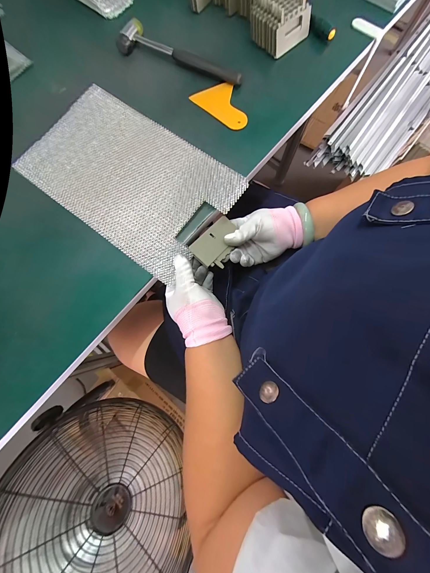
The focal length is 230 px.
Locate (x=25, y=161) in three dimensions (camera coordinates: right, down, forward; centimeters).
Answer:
(-31.4, -21.0, 38.4)

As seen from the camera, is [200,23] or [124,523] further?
[124,523]

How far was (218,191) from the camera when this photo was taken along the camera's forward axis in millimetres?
351

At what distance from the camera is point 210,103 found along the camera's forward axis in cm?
38.6

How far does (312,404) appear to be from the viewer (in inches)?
5.69

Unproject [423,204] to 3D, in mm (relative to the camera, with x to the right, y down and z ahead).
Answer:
(156, -62, 169)

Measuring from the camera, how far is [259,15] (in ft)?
1.217

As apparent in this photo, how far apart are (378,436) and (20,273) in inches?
18.02

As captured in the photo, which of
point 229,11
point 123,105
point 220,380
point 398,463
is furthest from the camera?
point 229,11

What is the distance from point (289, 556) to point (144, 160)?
45.5 centimetres

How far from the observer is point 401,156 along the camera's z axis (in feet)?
1.757

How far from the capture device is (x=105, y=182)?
0.373 metres

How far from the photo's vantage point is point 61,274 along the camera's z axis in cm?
35.7

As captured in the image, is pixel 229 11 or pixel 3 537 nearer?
pixel 229 11

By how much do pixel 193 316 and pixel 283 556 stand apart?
208 millimetres

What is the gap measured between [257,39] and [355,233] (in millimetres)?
450

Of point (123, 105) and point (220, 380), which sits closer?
point (220, 380)

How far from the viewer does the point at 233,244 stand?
1.154ft

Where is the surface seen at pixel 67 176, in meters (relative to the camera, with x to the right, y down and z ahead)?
(-0.240, -0.180, 0.376)

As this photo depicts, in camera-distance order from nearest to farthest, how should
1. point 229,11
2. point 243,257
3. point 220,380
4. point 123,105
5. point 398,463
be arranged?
point 398,463
point 220,380
point 243,257
point 123,105
point 229,11

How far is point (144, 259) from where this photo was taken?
1.134 feet

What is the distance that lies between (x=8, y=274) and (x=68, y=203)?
140mm

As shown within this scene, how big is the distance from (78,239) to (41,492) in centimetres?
62.3
